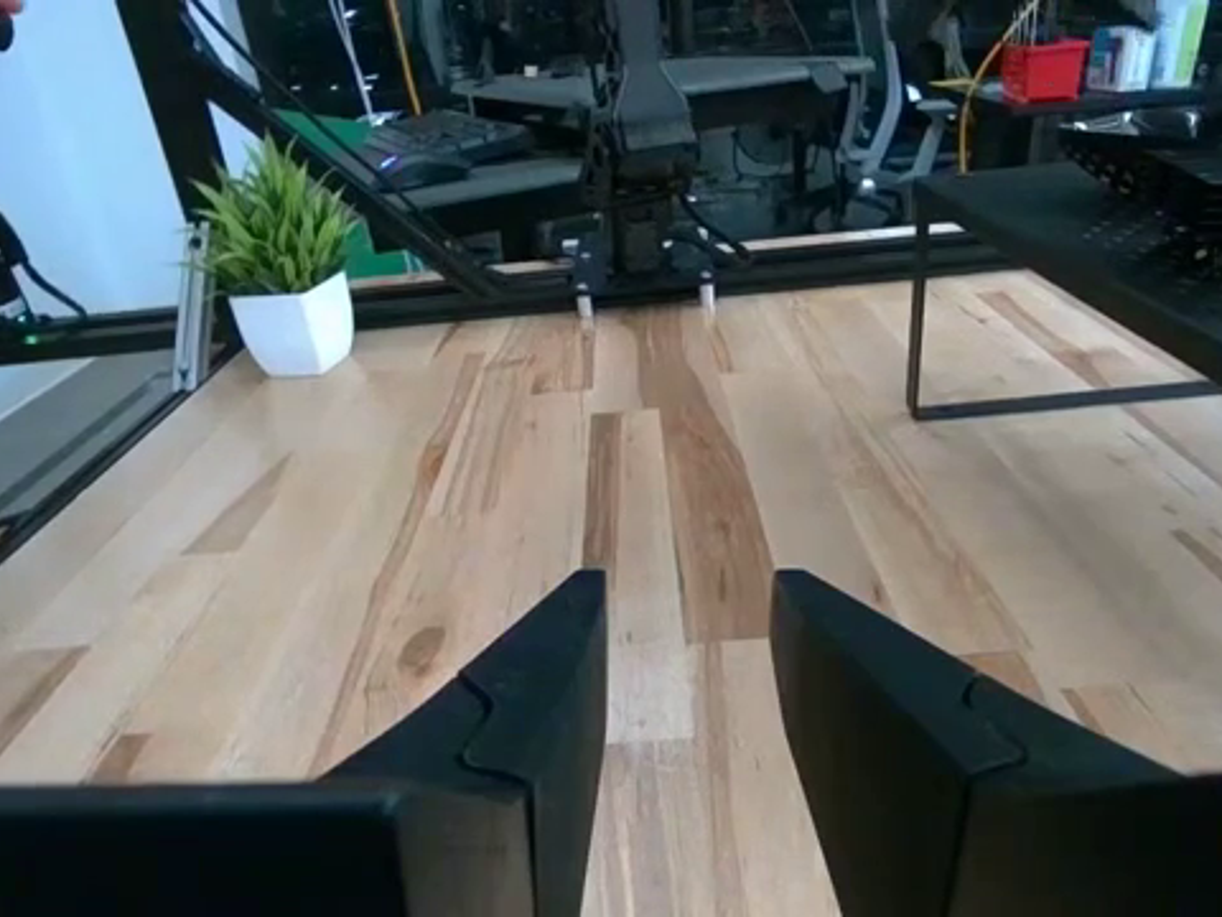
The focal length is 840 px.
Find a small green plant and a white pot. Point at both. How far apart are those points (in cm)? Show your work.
Small green plant: pixel (281, 220), depth ≈ 58.2 cm
White pot: pixel (296, 322), depth ≈ 61.6 cm
Gap across the image ≈ 6.5 cm
Depth gap = 61.6 − 58.2 = 3.4 cm
Total distance = √(gap across the image² + depth gap²) = √(6.5² + 3.4²) = 7.3 cm
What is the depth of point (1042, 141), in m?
2.094
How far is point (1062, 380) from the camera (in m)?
0.522
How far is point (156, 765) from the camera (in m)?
0.305
